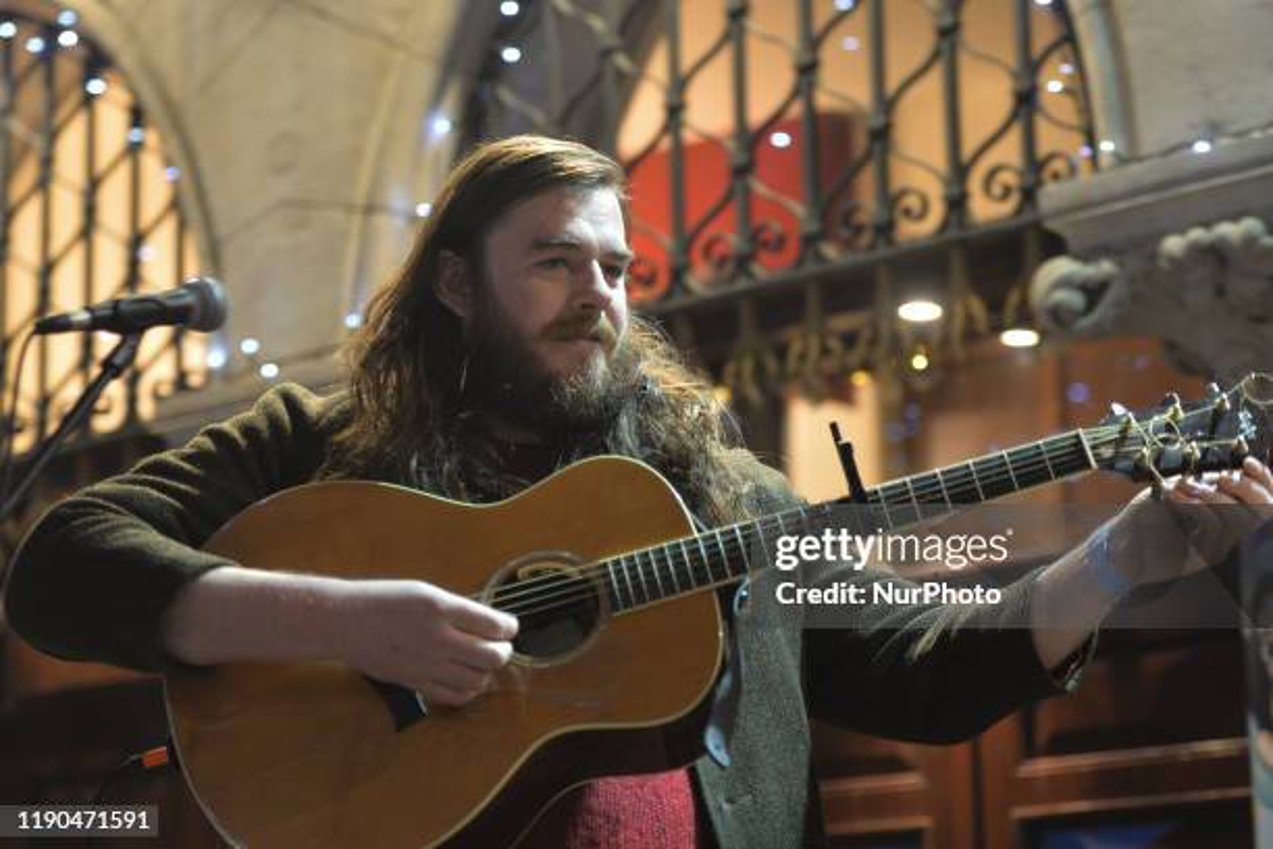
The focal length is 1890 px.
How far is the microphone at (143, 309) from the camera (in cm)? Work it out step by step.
Opposite edges: (36, 320), (227, 315)
True span parallel to the image plane ≈ 25.7 cm
Span in the image = √((227 − 36)² + (320 − 315)²) = 191 px
Depth = focal length × true span ÷ span in the image = 1890 × 25.7 ÷ 191 = 254.3 cm
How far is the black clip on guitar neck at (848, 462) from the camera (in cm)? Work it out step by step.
Opposite edges: (836, 421), (859, 503)
True span parallel to the image plane ≈ 9.0 cm
Span in the image = √((859 − 836)² + (503 − 421)²) = 85 px
Depth = focal length × true span ÷ span in the image = 1890 × 9.0 ÷ 85 = 200.1 cm
